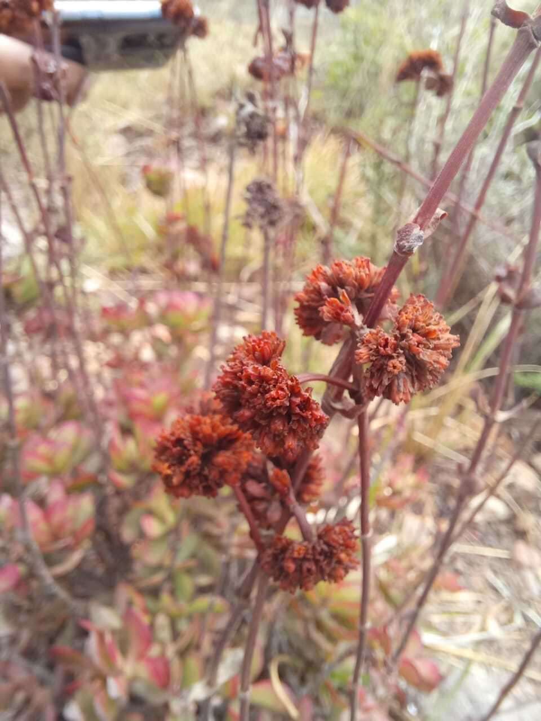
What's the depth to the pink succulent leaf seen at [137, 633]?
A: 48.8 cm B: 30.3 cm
B
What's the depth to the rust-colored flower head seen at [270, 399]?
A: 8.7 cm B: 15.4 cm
B
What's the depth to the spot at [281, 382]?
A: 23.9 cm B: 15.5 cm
B
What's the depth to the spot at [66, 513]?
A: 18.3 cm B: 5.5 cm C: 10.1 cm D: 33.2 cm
D
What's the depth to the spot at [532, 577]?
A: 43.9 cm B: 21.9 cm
A
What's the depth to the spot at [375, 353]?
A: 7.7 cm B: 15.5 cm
B
